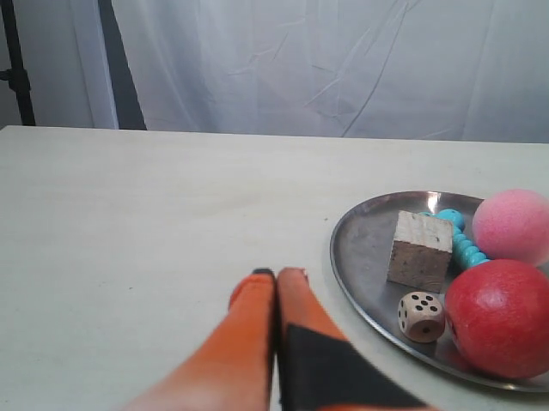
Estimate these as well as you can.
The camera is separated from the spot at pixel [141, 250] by 430 mm.
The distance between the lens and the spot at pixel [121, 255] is 422 mm.
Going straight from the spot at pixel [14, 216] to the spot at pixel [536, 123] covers 866 mm.
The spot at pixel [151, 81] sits 793 mm from the camera.
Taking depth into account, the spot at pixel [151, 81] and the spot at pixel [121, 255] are 475 mm apart.
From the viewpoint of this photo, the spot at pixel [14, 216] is 473 mm away.
